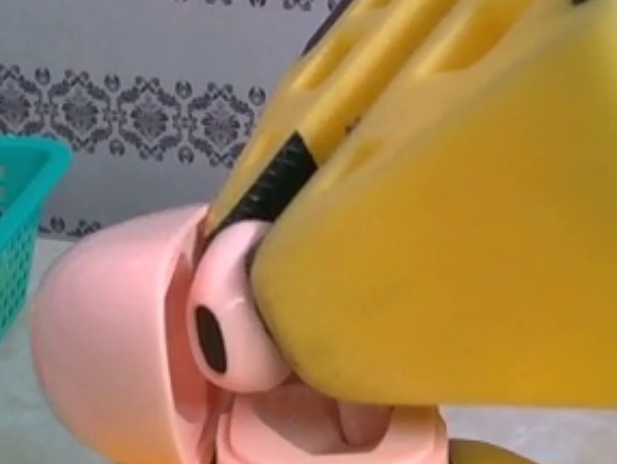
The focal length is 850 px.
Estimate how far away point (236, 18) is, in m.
0.635
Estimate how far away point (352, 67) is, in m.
0.091
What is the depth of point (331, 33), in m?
0.109
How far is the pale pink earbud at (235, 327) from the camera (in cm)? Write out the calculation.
Actual span ~ 1.4 cm
Endpoints: (222, 231), (245, 391)
Span in pixels = sqrt((245 - 222)**2 + (391 - 231)**2) = 162 px
Distance = focal length * actual span / span in pixels = 850 * 1.4 / 162 = 7.3 cm
